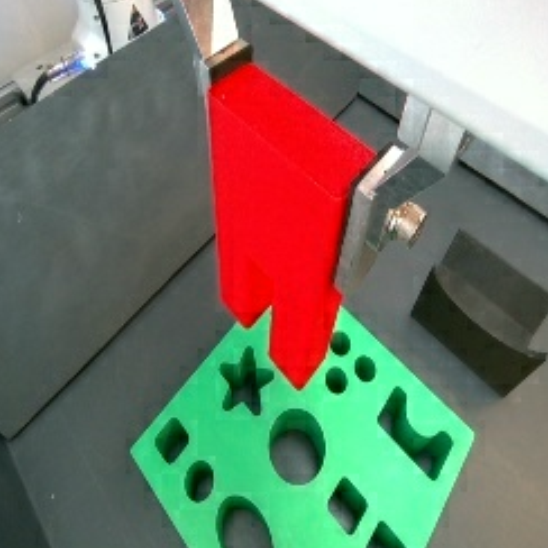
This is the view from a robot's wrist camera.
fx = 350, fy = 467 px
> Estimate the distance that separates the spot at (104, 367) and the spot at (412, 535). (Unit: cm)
about 34.6 cm
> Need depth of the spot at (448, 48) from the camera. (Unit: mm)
about 67 mm
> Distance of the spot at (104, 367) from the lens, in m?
about 0.409 m
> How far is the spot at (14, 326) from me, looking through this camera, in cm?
about 35.4 cm
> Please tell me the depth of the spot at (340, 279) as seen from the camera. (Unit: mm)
about 133 mm
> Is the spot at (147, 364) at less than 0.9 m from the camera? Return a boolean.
true
